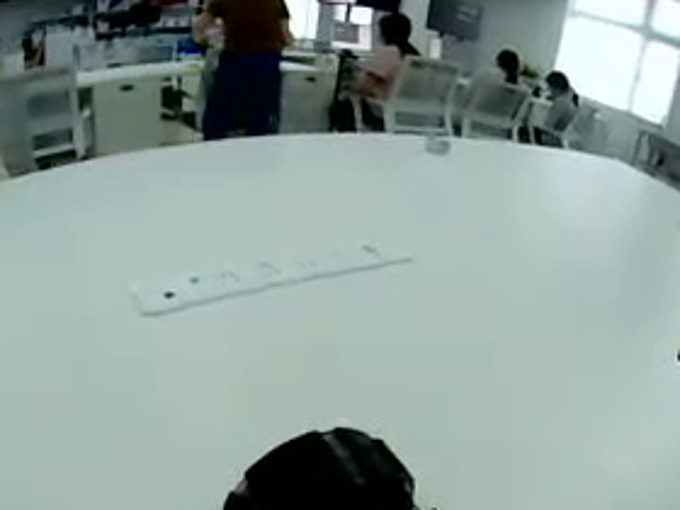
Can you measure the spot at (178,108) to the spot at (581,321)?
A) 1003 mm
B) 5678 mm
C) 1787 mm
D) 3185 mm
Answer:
D
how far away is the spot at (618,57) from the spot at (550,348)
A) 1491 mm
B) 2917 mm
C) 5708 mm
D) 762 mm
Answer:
C
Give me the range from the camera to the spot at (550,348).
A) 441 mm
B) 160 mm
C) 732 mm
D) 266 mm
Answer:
A
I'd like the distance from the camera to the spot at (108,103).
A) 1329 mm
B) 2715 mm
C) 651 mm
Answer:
B
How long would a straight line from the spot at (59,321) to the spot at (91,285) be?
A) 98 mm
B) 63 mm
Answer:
B
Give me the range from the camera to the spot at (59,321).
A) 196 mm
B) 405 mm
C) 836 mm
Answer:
B
